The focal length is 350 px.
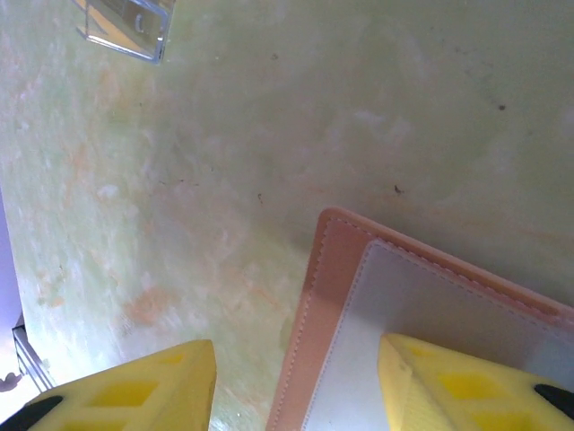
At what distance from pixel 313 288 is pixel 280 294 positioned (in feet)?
0.077

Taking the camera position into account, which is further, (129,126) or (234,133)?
(129,126)

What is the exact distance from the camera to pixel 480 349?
0.269 feet

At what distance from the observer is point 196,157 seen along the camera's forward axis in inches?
5.90

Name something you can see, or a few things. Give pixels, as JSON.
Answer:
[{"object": "clear stand", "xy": [126, 22]}]

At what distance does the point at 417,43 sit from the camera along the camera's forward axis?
0.084 metres

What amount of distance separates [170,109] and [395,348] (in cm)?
13.4

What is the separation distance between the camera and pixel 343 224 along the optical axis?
103mm

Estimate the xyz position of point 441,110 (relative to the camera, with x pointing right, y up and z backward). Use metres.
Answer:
(0.037, 0.025, -0.084)

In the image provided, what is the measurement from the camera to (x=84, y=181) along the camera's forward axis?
237mm

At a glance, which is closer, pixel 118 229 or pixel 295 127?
pixel 295 127

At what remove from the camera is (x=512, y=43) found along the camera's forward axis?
72 millimetres

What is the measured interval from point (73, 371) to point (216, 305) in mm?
284

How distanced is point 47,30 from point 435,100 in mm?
265

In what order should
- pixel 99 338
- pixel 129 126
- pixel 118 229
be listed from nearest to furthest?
pixel 129 126, pixel 118 229, pixel 99 338

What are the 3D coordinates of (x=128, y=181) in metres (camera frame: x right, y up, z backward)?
(-0.090, 0.019, -0.195)

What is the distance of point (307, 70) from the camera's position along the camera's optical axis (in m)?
0.106

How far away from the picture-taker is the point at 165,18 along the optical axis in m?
0.145
